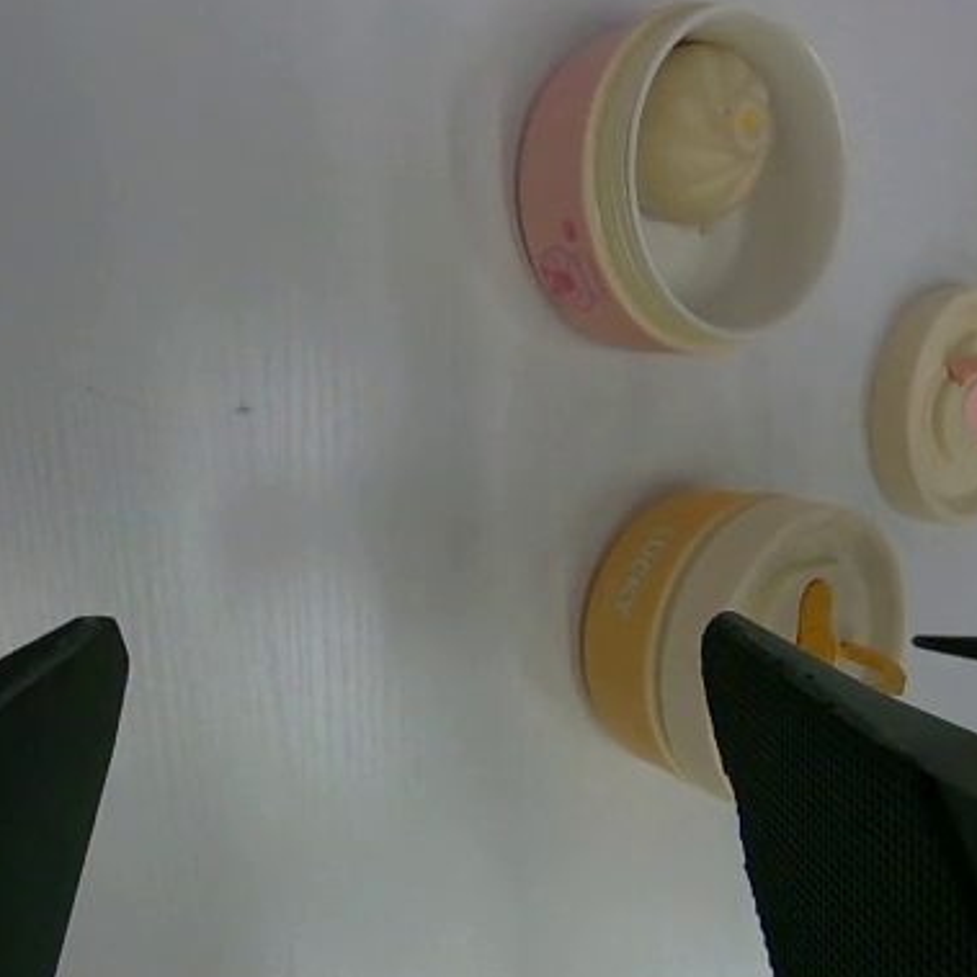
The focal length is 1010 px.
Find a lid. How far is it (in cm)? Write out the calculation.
Location: (960, 393)
Edges: (950, 522), (971, 289)
Size in pixels = √((971 - 950)² + (522 - 289)²) = 234 px
Real size ≈ 11.2 cm
Depth = focal length · real size / size in pixels = 1010 · 11.2 / 234 = 48.3 cm
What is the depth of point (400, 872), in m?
0.36
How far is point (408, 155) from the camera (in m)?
0.33
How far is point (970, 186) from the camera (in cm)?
49.0
